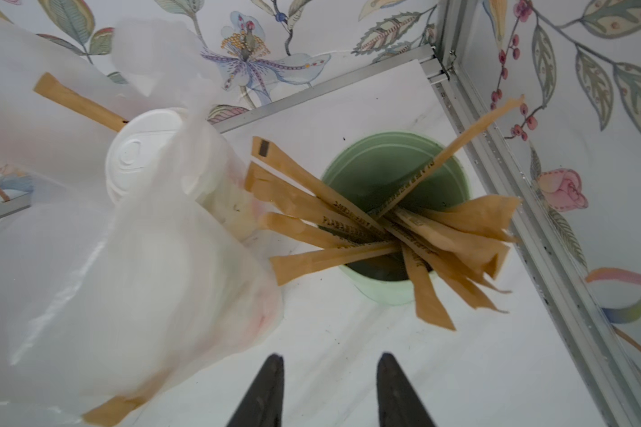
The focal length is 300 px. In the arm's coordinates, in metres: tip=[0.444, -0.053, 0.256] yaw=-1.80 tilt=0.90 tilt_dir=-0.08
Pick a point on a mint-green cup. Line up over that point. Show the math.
Mint-green cup: at (376, 163)
Where the gripper would land: (372, 355)
Offset right in the image ≈ 0.017 m
Offset up in the image ≈ 0.138 m
Image right, in the arm's axes = (cos(yaw), sin(yaw)) = (cos(-1.80), sin(-1.80)) = (-0.227, -0.974)
Image up, in the arm's axes = (-sin(yaw), cos(yaw)) = (0.974, -0.227)
Move = offset right × image right + offset up × image up = 0.017 × (-0.227, -0.974) + 0.138 × (0.974, -0.227) = (0.131, -0.048) m
Goal = tip + move = (0.444, -0.053) + (0.131, -0.048) = (0.575, -0.101) m
Distance to move = √(0.131² + (-0.048)²) = 0.140 m
Lined up before the move (within 0.02 m)? 0.140 ≥ 0.02, so no
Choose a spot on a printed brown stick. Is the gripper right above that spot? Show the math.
Printed brown stick: at (268, 152)
Where the gripper would land: (372, 355)
Offset right in the image ≈ -0.044 m
Offset up in the image ≈ 0.104 m
Image right, in the arm's axes = (cos(yaw), sin(yaw)) = (cos(-1.80), sin(-1.80)) = (-0.227, -0.974)
Image up, in the arm's axes = (-sin(yaw), cos(yaw)) = (0.974, -0.227)
Move = offset right × image right + offset up × image up = -0.044 × (-0.227, -0.974) + 0.104 × (0.974, -0.227) = (0.111, 0.019) m
Goal = tip + move = (0.444, -0.053) + (0.111, 0.019) = (0.555, -0.034) m
Distance to move = √(0.111² + 0.019²) = 0.113 m
Lined up (within 0.02 m)? 0.113 ≥ 0.02, so no
